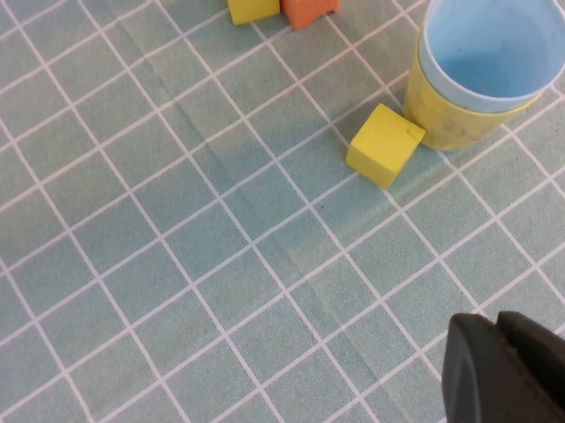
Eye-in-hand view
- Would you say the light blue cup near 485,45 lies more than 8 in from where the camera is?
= yes
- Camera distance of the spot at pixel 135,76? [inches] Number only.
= 15.3
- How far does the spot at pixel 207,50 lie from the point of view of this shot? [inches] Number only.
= 15.5
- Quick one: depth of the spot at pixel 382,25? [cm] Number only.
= 39.5
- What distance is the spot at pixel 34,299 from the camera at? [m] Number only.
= 0.352
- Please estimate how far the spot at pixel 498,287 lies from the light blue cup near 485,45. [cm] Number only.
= 15.4
